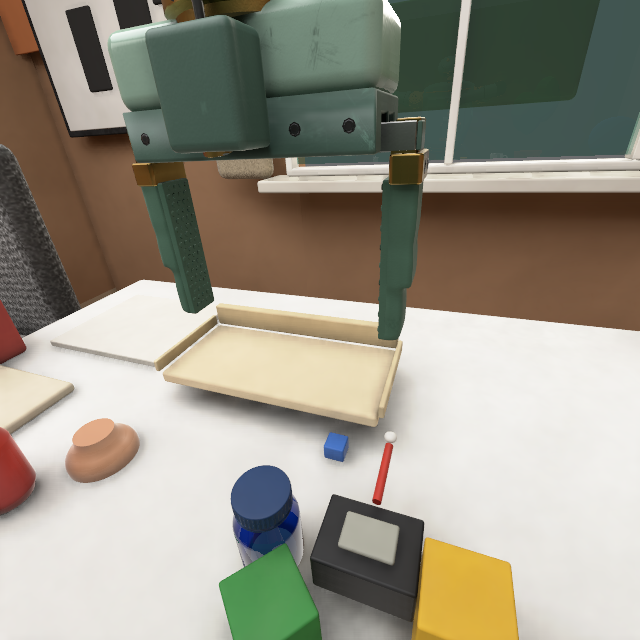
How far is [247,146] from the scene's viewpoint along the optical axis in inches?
4.62

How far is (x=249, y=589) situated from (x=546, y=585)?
220mm

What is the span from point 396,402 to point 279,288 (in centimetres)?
169.2

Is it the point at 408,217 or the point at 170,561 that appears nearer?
the point at 408,217

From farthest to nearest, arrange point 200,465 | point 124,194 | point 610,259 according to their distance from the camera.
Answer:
1. point 124,194
2. point 610,259
3. point 200,465

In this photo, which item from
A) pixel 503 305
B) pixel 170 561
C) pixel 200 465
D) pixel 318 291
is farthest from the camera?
pixel 318 291

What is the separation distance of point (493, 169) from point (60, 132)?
2.416 meters

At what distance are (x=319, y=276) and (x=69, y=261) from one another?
1.650 metres

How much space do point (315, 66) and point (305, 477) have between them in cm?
34.0

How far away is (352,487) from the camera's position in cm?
33.9

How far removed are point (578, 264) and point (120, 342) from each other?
172.4 centimetres

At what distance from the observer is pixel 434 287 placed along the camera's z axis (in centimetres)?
174.3

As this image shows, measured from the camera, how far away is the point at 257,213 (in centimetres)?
188.6

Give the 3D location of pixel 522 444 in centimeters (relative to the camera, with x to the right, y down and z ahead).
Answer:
(21.8, 13.4, 37.2)

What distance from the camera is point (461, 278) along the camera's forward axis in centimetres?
167.7

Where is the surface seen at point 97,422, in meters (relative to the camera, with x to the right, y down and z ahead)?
(-0.249, 0.115, 0.386)

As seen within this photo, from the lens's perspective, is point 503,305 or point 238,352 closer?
point 238,352

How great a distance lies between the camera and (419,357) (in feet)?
1.711

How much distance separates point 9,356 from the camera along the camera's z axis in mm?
573

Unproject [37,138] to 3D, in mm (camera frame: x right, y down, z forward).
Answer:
(-1623, -1043, 1983)

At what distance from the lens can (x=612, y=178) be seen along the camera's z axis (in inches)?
43.07

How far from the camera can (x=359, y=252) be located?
179.2 cm
